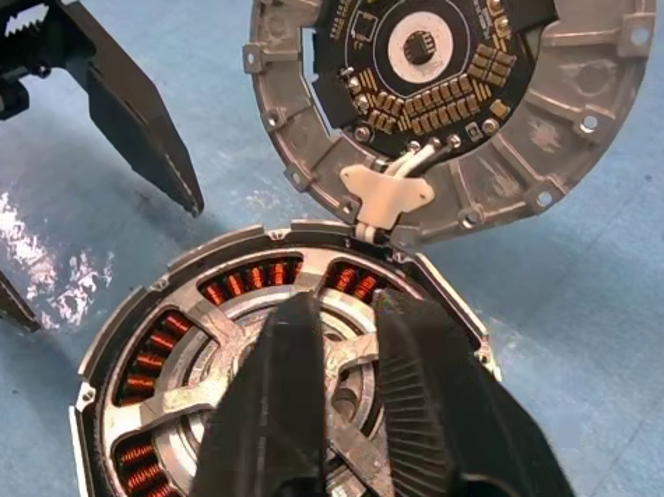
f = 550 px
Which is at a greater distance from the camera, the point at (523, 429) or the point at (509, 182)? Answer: The point at (509, 182).
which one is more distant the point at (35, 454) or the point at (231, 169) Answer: The point at (231, 169).
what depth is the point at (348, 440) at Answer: Approx. 11.5 centimetres.
